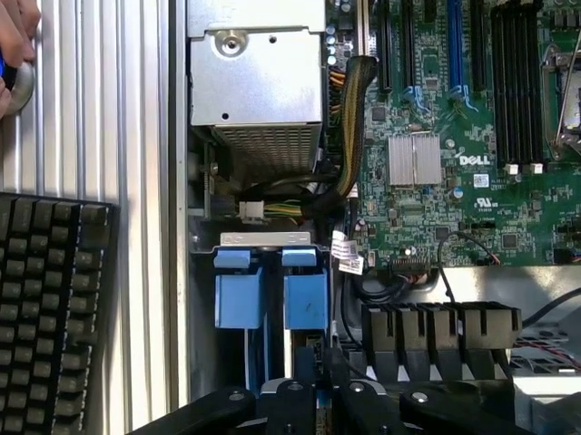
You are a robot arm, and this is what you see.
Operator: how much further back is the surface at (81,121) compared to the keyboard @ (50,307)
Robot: 1.8 in
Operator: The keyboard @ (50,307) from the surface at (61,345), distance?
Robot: 1.4 in
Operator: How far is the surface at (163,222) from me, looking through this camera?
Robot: 13.3 in
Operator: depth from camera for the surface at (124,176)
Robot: 13.3 in
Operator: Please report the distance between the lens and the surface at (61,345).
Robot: 11.9 in
